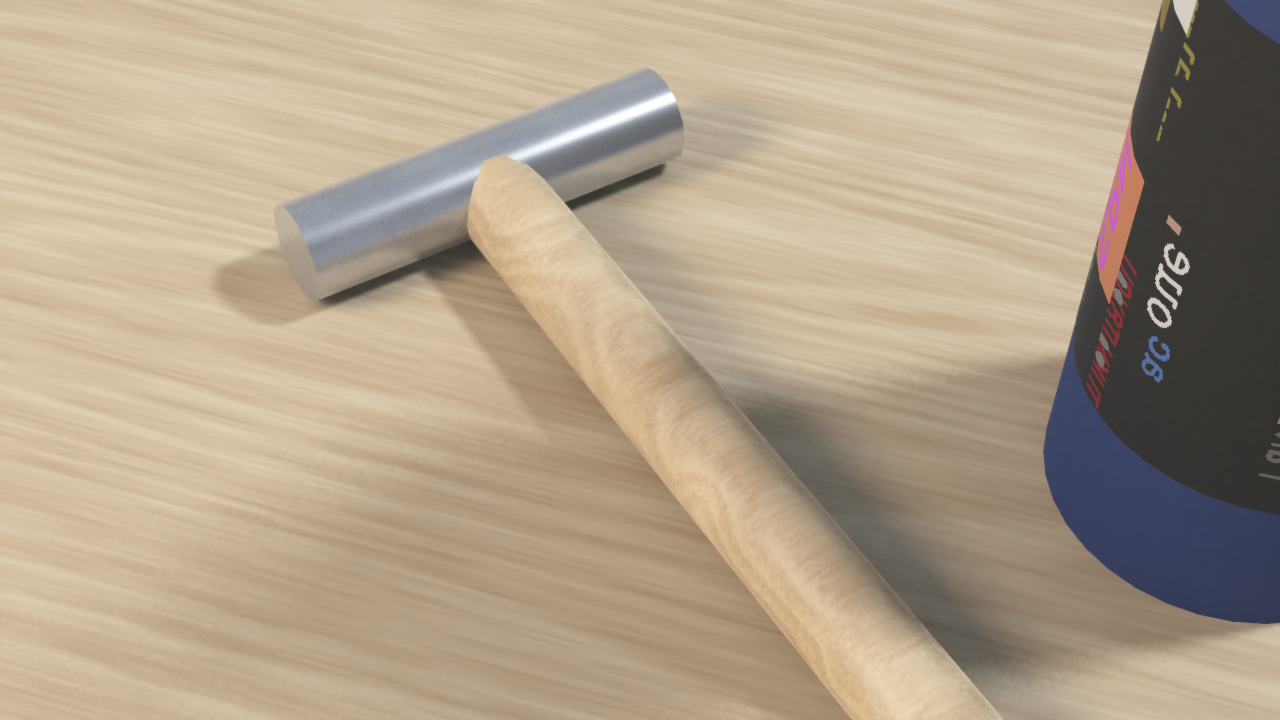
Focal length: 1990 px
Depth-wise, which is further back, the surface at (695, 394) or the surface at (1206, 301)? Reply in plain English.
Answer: Comparing the surface at (695, 394) with the surface at (1206, 301), the object at greater depth is the surface at (695, 394).
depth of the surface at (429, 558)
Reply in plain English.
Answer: The camera is separated from the surface at (429, 558) by 18.3 inches.
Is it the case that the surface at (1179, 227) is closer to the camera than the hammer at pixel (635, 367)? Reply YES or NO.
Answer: YES
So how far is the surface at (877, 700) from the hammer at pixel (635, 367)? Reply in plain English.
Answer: The vector from the surface at (877, 700) to the hammer at pixel (635, 367) has a length of 4.1 inches.
